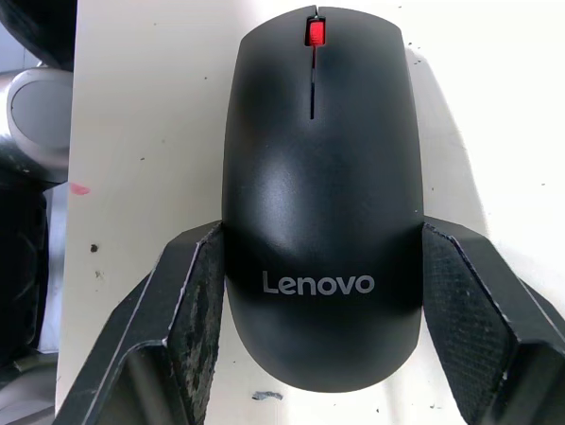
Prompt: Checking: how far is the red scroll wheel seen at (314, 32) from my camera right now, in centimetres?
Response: 10.1 centimetres

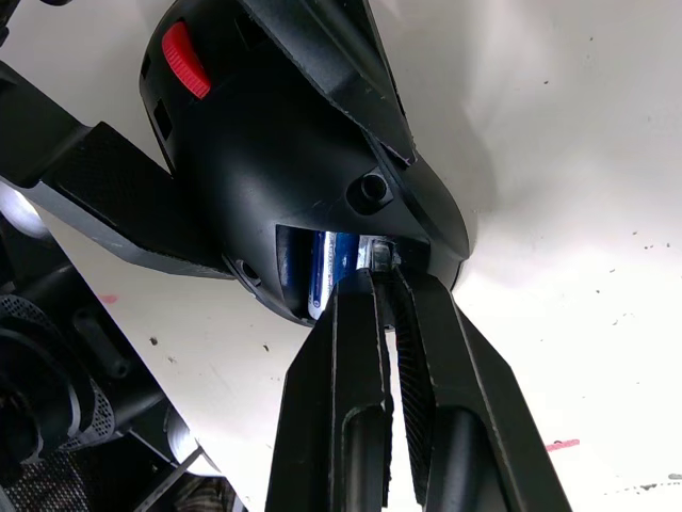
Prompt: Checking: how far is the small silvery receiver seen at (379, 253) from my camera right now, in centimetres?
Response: 10.0 centimetres

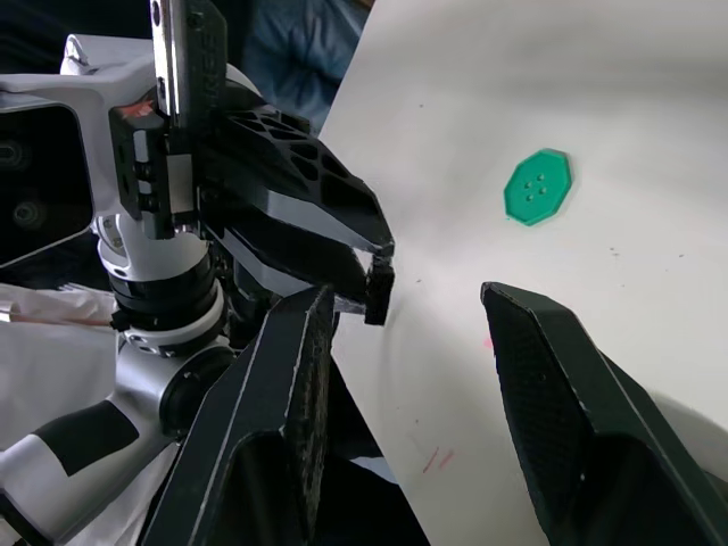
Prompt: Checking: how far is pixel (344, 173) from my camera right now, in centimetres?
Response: 12.8 centimetres

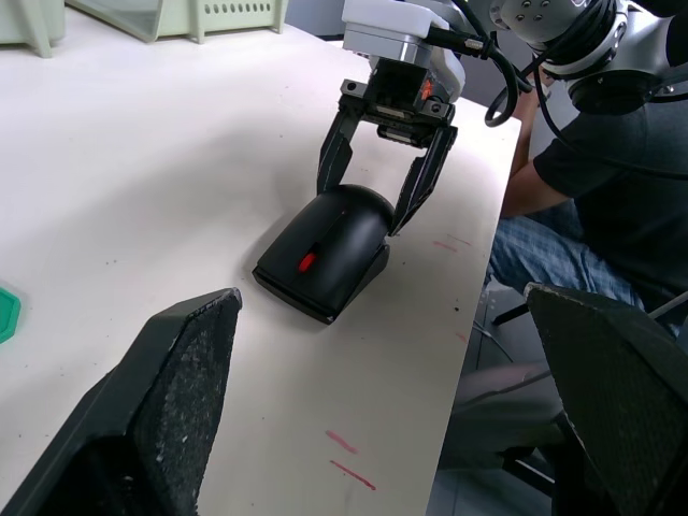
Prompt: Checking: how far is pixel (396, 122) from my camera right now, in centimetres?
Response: 28.4 centimetres

